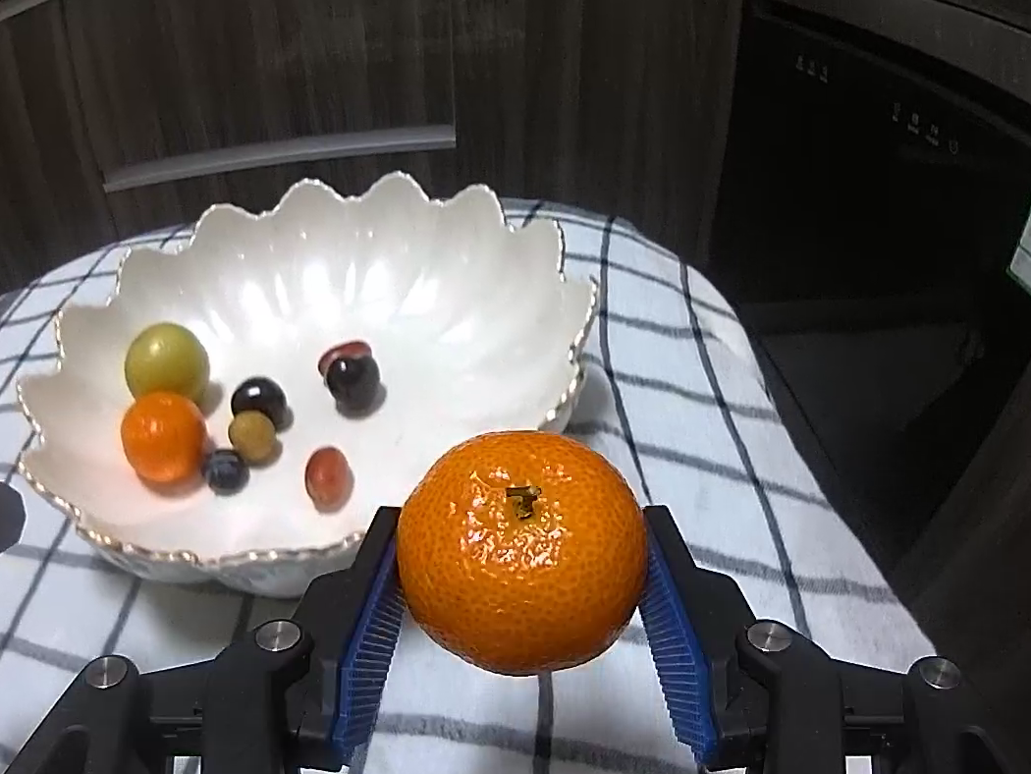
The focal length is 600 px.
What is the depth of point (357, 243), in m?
0.37
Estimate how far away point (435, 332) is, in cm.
33.9
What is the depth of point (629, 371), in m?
0.32
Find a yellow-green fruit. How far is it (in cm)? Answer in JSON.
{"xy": [166, 357], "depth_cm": 26.4}
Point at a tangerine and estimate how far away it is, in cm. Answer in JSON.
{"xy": [520, 538], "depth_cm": 9.1}
